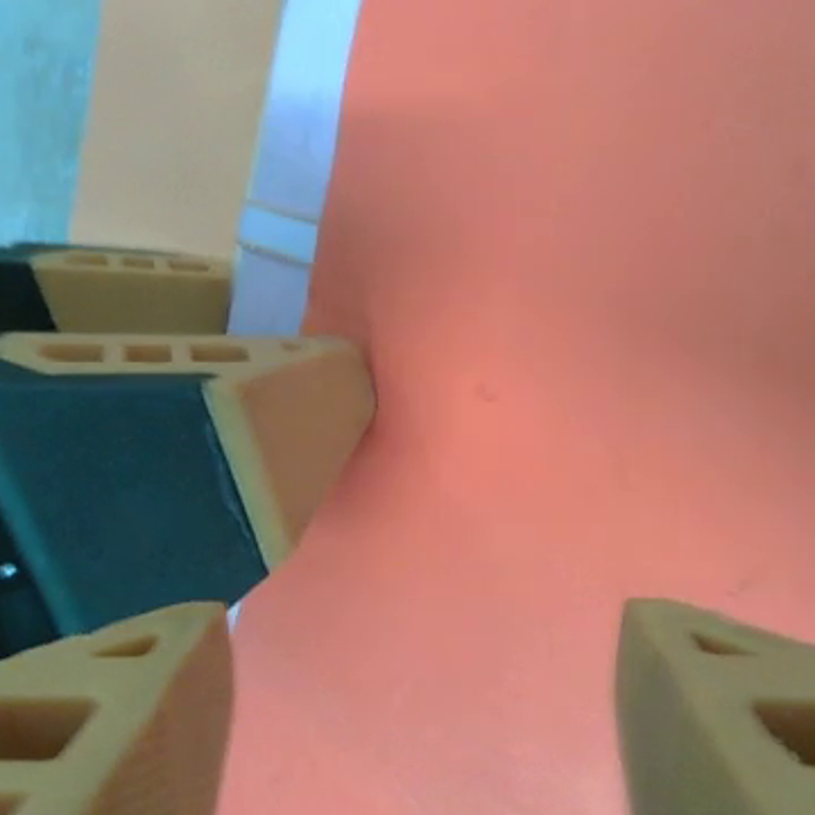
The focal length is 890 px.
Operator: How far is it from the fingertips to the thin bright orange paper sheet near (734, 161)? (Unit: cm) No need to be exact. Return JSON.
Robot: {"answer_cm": 8}
